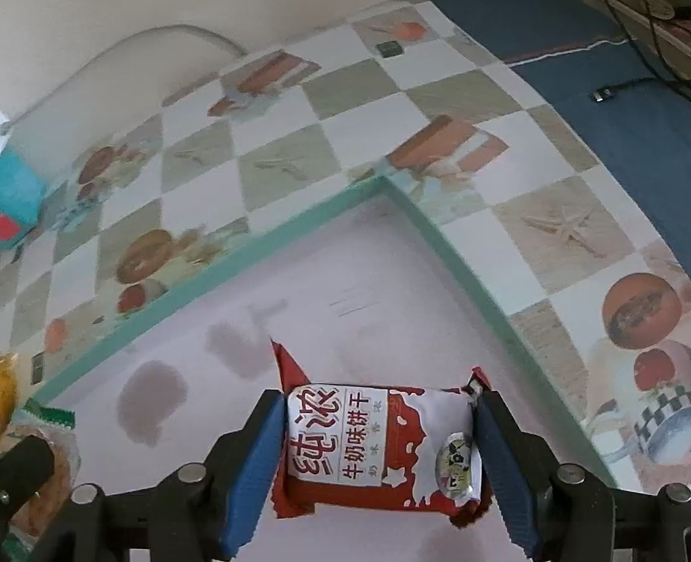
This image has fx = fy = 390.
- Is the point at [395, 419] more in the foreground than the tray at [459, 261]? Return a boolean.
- True
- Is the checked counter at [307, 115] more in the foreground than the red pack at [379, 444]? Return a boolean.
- False
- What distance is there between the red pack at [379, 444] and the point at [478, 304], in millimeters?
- Around 84 mm.
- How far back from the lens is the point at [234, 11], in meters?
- Around 0.304 m.
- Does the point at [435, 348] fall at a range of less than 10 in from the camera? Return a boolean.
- True
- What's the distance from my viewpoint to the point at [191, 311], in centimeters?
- Around 20.3 cm.
